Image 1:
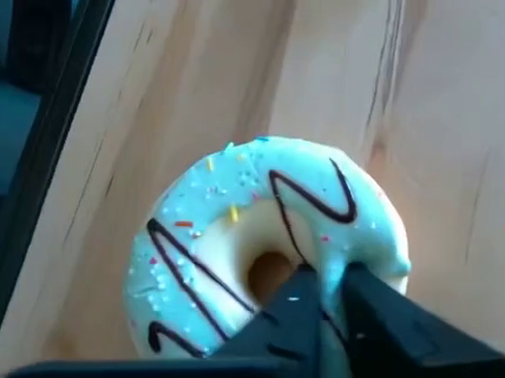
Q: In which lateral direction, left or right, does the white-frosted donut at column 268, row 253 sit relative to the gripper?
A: left
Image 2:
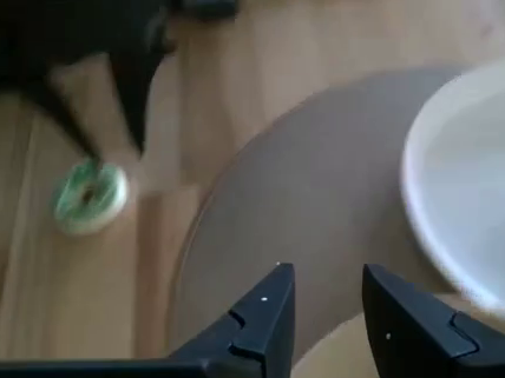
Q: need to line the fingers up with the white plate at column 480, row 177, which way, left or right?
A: right
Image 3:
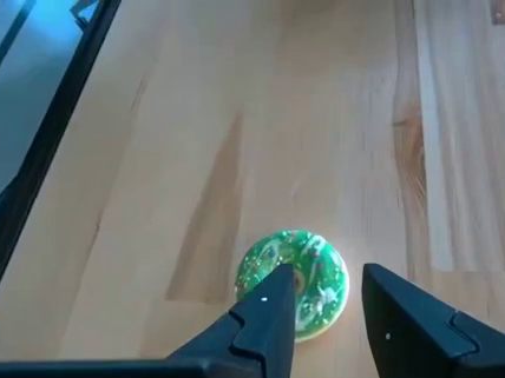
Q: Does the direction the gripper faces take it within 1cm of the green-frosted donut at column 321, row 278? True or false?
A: false
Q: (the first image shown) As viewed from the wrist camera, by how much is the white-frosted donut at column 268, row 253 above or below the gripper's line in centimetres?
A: 0.8 up
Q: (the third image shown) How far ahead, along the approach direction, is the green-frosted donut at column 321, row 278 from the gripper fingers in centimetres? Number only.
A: 4.2
